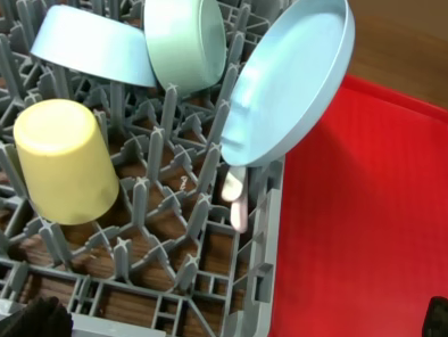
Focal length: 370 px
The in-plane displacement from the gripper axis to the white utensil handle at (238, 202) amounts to 0.9 cm to the left and 9.8 cm down.
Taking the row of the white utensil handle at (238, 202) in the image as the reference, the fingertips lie below it.
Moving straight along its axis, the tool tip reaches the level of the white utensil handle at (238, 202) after 24.1 cm.
